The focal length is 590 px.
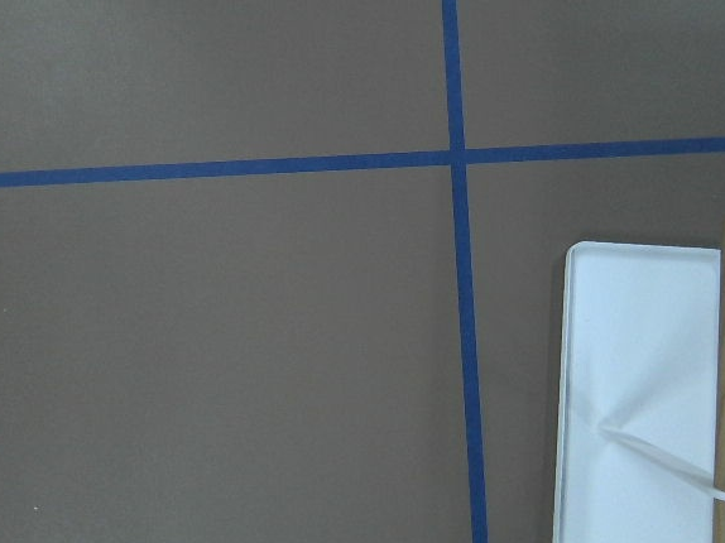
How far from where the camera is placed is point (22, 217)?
397mm

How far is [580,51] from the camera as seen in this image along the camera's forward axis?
39.2cm

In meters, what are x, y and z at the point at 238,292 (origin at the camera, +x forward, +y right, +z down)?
(0.390, -0.082, 0.014)

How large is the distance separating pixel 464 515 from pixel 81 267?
299 millimetres

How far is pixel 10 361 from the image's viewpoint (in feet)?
1.285

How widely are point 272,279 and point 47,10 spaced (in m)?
0.245

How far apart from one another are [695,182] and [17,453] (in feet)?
1.577

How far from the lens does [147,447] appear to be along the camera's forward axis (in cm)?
38.6

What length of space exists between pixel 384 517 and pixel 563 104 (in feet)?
0.969

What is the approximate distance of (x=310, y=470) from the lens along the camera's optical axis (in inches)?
15.02

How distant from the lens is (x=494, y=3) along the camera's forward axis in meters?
0.395

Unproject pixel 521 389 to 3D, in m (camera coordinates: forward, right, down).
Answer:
(0.380, 0.103, 0.076)

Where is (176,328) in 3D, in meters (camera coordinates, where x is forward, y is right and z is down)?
(0.389, -0.123, 0.038)

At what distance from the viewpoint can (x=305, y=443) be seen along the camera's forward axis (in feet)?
1.255

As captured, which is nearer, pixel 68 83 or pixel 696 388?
pixel 696 388

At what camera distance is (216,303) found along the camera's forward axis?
1.278 feet

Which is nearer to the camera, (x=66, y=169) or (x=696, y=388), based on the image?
(x=696, y=388)

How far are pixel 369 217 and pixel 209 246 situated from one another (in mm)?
108

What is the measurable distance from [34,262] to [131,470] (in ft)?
0.502

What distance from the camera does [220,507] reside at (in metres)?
0.382
